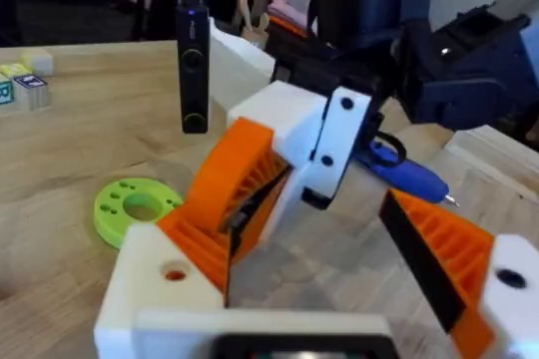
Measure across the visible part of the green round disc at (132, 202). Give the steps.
Actual size ≈ 8.2 cm
Edge pixels: (96, 229), (161, 182)
Apparent size = √((161 - 96)² + (229 - 182)²) = 80 px
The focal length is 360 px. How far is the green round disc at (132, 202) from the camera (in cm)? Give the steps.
Distance = focal length × actual size / apparent size = 360 × 8.2 / 80 = 36.9 cm
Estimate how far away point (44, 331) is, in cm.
25.3
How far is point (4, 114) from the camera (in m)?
0.432
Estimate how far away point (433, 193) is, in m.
0.524
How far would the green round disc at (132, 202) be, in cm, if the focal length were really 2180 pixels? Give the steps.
Distance = focal length × actual size / apparent size = 2180 × 8.2 / 80 = 223.4 cm
